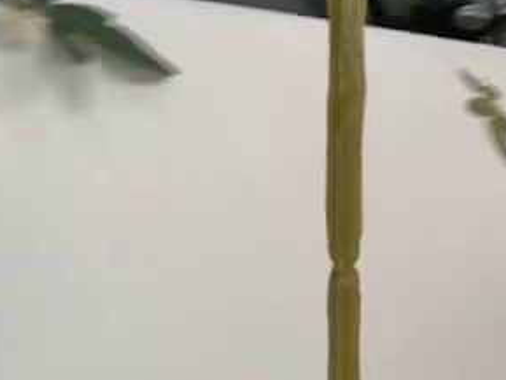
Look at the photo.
> How far is the serrated leaf located at (118, 44) from me, looking through this camera, in inches? No need to be exact.
Approx. 20 inches
